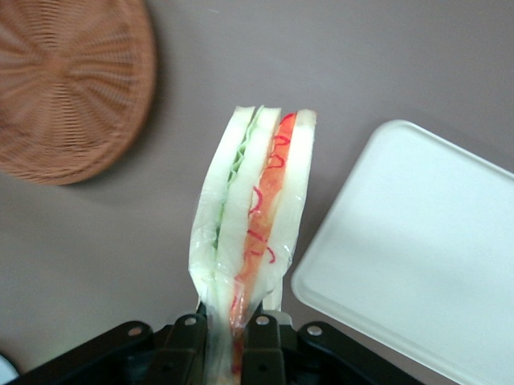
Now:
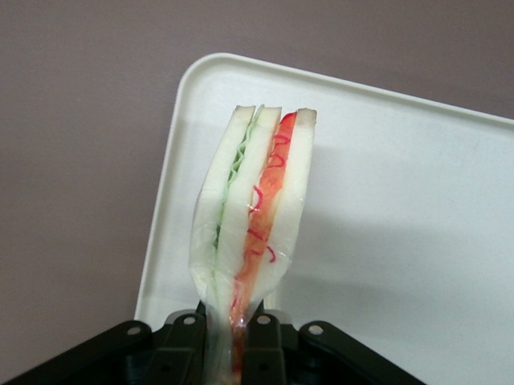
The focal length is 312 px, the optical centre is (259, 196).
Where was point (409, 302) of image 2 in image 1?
[471, 297]
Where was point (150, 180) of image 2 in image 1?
[328, 182]
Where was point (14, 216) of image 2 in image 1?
hidden
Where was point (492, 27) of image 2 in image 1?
out of view
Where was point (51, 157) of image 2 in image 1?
hidden
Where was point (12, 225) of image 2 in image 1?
hidden
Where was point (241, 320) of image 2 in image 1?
moved
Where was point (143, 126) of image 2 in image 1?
[334, 147]
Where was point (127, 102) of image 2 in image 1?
[328, 130]
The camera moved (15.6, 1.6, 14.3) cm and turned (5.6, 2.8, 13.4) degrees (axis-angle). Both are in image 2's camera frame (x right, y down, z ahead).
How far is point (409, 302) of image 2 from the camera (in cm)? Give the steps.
Same point in image 1: (471, 297)
Lens distortion: small
Corrected for the turn = (471, 297) rotated by (-5.6, -2.8, -13.4) degrees = (476, 277)
Disparity in x = 476 - 409 = 67 px
Pixels from centre = 476 - 259 = 217 px
Depth = (focal length * move right - pixels from centre * move ahead) / disparity = (312 * 15.6 - 217 * 14.3) / 67 = (4867.2 - 3103.1) / 67 = 1764.1 / 67 = 26.3 cm
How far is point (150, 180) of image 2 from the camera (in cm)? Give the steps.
Same point in image 1: (328, 182)
Lens distortion: small
Corrected for the turn = (328, 182) rotated by (-5.6, -2.8, -13.4) degrees = (311, 199)
Disparity in x = 311 - 150 = 161 px
Pixels from centre = 311 - 259 = 52 px
Depth = (focal length * move right - pixels from centre * move ahead) / disparity = (312 * 15.6 - 52 * 14.3) / 161 = (4867.2 - 743.6) / 161 = 4123.6 / 161 = 25.6 cm
